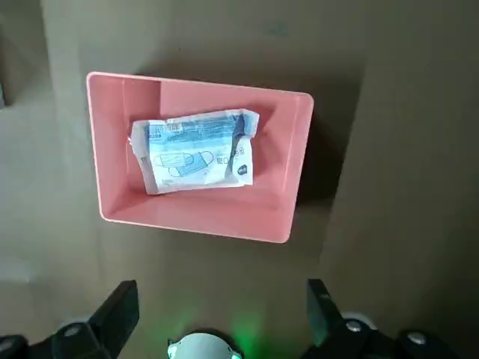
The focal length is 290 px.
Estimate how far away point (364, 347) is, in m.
0.086
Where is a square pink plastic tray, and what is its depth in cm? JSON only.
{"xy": [201, 230], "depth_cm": 48.4}
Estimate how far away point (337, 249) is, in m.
0.590
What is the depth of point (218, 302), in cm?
67.3
